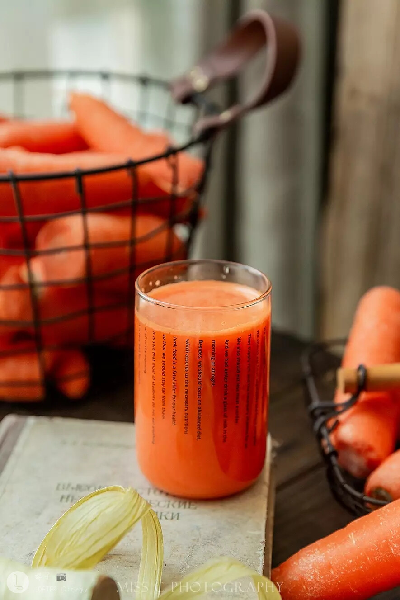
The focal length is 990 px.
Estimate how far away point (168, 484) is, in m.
0.537
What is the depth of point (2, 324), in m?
0.642
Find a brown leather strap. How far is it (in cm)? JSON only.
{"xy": [237, 59], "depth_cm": 77.7}
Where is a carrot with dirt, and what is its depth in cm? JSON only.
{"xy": [101, 249], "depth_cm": 63.9}
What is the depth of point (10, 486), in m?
0.540
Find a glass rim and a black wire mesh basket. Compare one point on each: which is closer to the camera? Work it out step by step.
Glass rim: pixel (202, 308), depth ≈ 50.6 cm
Black wire mesh basket: pixel (327, 421), depth ≈ 59.0 cm
Compare the depths: 50.6 < 59.0
Closer to the camera: glass rim
